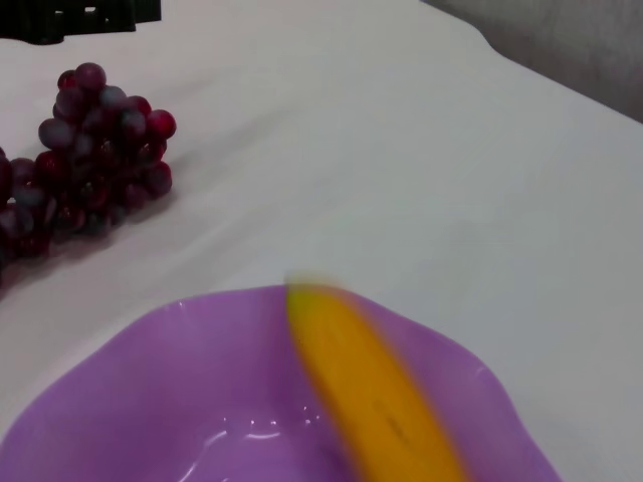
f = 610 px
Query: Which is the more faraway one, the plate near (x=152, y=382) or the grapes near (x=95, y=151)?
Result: the grapes
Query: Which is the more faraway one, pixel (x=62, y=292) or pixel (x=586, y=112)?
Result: pixel (x=586, y=112)
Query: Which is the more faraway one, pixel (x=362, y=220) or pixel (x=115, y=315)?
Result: pixel (x=362, y=220)
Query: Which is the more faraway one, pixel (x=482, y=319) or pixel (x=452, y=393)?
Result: pixel (x=482, y=319)
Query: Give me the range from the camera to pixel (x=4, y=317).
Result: 335 millimeters
